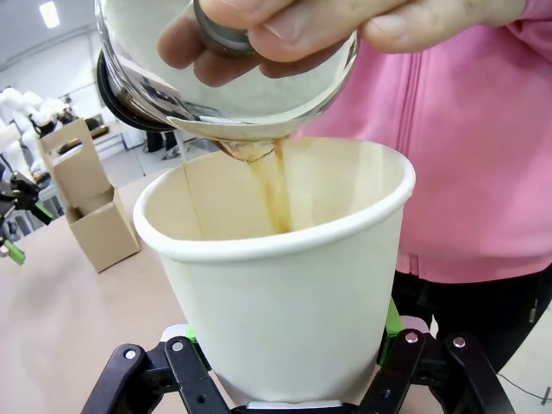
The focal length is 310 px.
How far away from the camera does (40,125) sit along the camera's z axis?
63.34 inches

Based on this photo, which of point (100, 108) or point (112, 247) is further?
point (100, 108)

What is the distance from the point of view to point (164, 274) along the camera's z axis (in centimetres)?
39.8

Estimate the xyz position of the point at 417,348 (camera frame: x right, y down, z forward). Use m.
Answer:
(0.045, 0.043, 0.088)

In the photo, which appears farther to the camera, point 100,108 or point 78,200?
point 100,108

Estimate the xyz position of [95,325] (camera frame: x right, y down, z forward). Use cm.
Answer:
(-22.7, 14.0, 33.1)

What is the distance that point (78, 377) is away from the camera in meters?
0.260

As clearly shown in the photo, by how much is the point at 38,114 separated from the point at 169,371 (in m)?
2.324

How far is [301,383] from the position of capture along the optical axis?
0.083 metres

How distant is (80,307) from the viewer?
14.39 inches

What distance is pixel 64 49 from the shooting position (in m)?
4.187

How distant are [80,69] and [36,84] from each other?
0.901m

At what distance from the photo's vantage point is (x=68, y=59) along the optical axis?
430.5cm

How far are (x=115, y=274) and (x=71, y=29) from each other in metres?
5.983

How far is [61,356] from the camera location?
0.288 meters

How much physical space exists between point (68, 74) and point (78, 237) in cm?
589.3

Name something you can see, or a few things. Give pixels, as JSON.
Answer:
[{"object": "dark brown drink", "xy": [274, 194]}]
